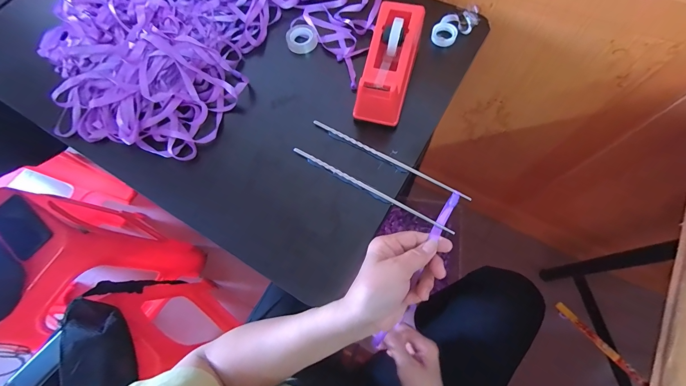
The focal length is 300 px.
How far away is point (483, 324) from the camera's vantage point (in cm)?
56.3

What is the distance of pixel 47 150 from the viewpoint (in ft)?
2.857

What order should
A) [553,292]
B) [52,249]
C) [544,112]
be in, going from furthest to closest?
1. [553,292]
2. [52,249]
3. [544,112]

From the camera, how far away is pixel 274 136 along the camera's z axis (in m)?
0.406

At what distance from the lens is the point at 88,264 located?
0.748 m

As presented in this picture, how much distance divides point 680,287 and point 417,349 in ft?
1.016

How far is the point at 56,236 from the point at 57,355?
28.4 cm

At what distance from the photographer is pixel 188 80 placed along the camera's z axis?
1.425 feet

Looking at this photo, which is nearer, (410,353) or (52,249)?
(410,353)

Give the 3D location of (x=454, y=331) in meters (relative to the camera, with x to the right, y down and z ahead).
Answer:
(0.217, 0.269, 0.576)

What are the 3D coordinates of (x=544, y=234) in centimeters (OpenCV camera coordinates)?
(67.6, 13.8, 99.0)

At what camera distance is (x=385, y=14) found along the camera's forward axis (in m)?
0.384

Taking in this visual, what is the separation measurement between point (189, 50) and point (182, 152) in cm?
15.9

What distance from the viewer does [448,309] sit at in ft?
1.948

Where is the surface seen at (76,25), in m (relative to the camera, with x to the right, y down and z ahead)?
(-0.396, -0.248, 0.440)

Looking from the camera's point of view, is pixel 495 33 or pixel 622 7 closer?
pixel 622 7

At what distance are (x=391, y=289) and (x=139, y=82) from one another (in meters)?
0.445

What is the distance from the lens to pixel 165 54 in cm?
42.7

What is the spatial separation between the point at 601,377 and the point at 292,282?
1.003m

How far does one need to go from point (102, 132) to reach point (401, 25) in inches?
17.12

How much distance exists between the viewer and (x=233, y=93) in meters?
0.420

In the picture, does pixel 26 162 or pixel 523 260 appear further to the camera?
pixel 523 260

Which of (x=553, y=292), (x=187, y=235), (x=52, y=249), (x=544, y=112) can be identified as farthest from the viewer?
(x=187, y=235)
